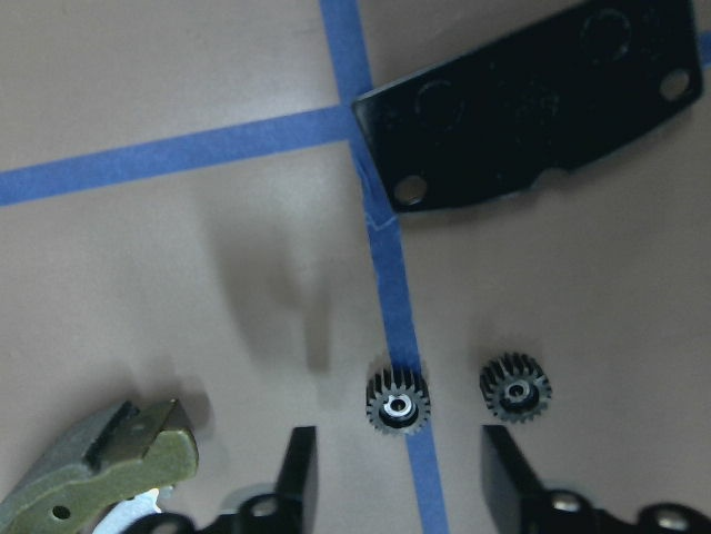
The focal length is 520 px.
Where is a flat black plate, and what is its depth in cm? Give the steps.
Position in the image: (533, 106)
Endpoints: (511, 33), (569, 170)
Apparent size = √((569 - 511)² + (170 - 33)²) = 149 px
Actual size ≈ 4.0 cm
Distance = focal length · actual size / apparent size = 520 · 4.0 / 149 = 14.0 cm
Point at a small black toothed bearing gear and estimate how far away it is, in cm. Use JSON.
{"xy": [399, 401], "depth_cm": 17.5}
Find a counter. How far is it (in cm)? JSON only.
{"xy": [168, 288], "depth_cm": 16.7}
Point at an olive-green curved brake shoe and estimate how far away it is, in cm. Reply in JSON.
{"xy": [100, 480], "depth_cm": 16.8}
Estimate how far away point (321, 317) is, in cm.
17.1
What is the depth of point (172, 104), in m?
0.15
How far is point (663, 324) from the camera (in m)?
0.17
